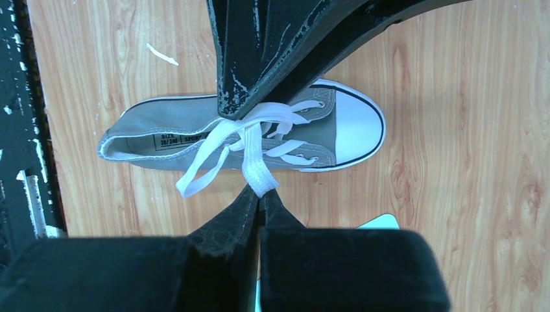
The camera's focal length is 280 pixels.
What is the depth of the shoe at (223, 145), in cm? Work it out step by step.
True size ≈ 24.2 cm
Opposite edges: (104, 159), (385, 127)
Size in pixels = √((385 − 104)² + (159 − 127)²) = 283 px
Distance = focal length × true size / size in pixels = 280 × 24.2 / 283 = 23.9 cm
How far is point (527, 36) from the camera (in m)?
0.32
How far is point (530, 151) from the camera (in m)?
0.35
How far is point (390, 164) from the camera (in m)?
0.32
